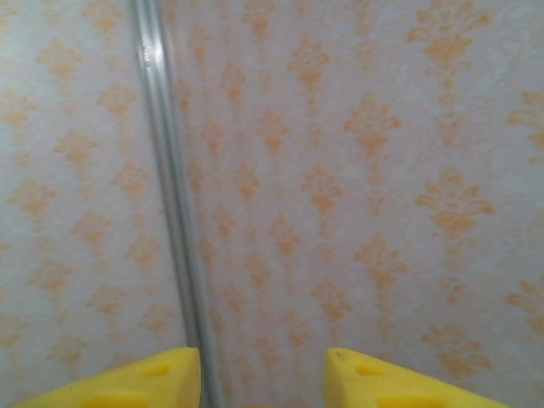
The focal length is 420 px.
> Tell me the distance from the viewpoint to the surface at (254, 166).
51.6 centimetres.
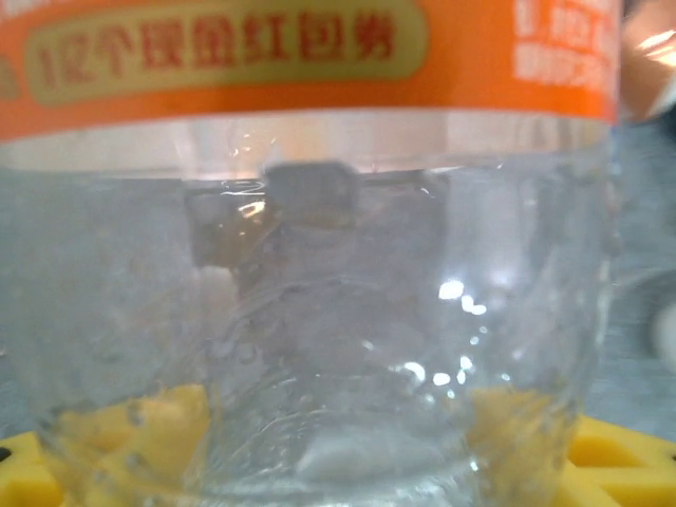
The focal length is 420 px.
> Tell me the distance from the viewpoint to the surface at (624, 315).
21.5 centimetres.
